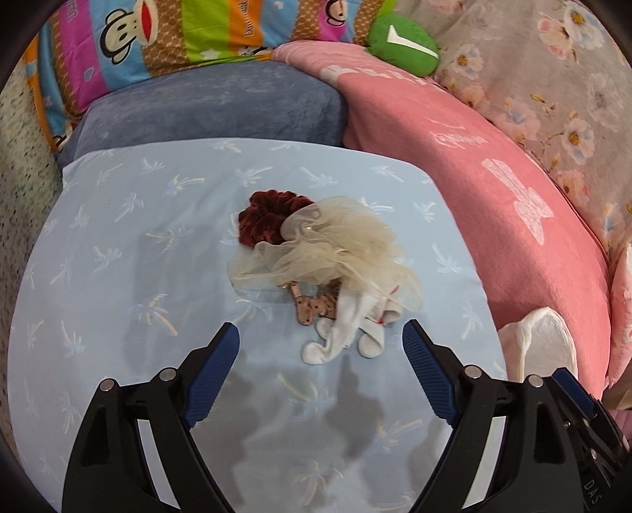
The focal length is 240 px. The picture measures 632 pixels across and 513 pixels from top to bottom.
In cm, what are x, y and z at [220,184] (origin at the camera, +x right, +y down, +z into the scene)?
(-12.6, -9.2, 27.5)

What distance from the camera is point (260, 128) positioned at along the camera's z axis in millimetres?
503

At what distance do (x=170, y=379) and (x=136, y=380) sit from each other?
0.148m

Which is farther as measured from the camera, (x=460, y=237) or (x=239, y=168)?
(x=460, y=237)

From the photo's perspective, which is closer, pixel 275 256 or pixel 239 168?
pixel 275 256

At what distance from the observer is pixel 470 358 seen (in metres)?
0.222

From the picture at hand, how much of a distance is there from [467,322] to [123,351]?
36.7 cm

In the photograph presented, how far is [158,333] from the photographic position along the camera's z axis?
172 millimetres

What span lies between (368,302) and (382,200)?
7.28 inches

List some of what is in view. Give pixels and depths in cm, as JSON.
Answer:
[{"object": "blue-grey cushion", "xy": [213, 106], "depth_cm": 41.0}, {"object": "light blue palm-print table", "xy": [138, 245], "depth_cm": 20.9}, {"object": "dark red scrunchie", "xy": [268, 217], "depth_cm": 22.7}, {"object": "cream tulle scrunchie", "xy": [336, 248], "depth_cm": 18.1}, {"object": "white sock", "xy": [343, 331], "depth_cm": 19.2}]

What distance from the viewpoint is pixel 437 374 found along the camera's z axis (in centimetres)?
7.6

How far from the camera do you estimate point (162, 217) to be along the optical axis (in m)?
0.234

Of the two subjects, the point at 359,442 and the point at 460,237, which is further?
the point at 460,237

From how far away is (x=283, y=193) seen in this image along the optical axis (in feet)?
0.814

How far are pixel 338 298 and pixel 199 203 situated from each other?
0.631ft

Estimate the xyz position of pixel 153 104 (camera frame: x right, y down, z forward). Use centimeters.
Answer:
(-38.0, -34.7, 36.6)

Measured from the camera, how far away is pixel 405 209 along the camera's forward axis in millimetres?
324

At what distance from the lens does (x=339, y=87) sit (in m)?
0.547
